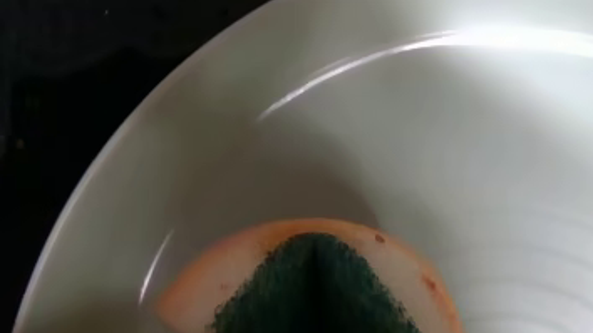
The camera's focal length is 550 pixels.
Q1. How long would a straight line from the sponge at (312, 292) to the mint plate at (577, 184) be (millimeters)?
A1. approx. 73mm

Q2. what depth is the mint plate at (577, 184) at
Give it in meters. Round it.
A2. approx. 0.12m

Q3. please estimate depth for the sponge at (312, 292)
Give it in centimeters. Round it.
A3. approx. 7cm

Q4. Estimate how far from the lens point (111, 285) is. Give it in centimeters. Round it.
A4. approx. 11cm

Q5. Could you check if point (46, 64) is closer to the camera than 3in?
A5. no

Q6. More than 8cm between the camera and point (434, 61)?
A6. yes

